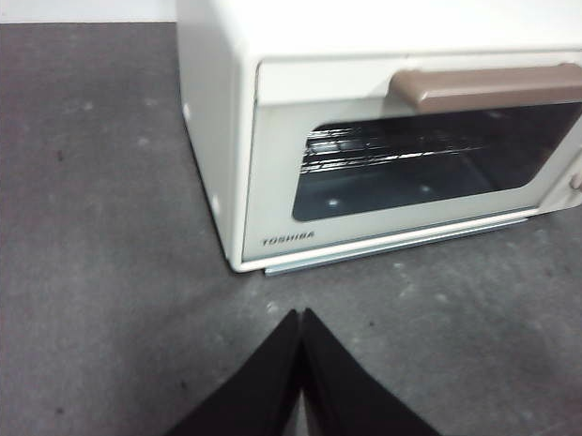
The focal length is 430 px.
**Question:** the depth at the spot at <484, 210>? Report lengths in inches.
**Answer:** 14.9 inches

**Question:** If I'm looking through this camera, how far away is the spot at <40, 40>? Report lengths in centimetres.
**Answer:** 55.2 centimetres

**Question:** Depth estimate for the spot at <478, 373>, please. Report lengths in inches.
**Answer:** 12.6 inches

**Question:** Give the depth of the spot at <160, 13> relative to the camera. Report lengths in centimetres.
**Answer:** 62.1 centimetres

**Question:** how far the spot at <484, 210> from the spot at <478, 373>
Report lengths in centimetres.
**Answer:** 14.2 centimetres

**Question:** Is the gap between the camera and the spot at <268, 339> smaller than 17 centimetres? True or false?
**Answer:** true

